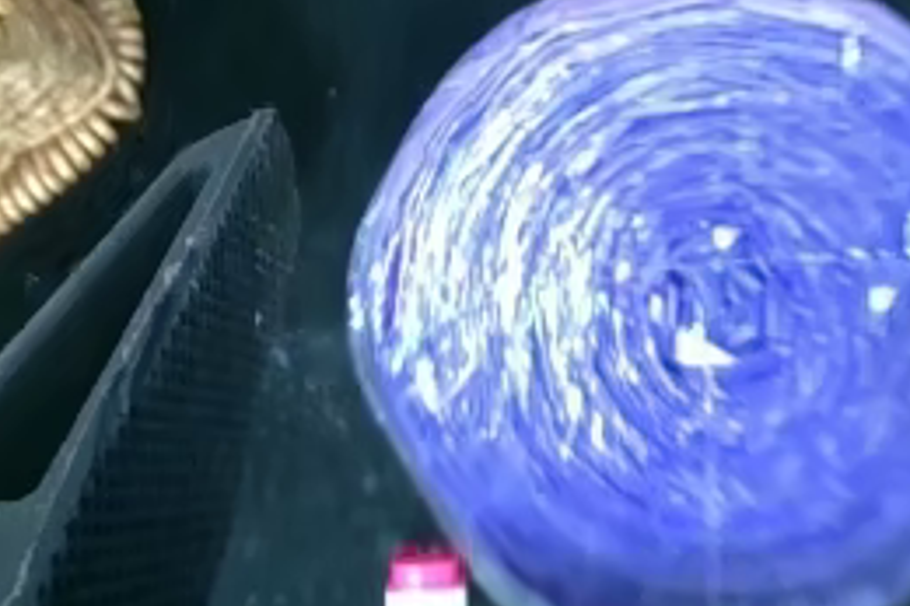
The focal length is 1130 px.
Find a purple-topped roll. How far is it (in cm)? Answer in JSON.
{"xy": [715, 292], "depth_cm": 9.6}
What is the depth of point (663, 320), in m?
0.095
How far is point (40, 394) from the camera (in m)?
0.085
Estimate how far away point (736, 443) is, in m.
0.096
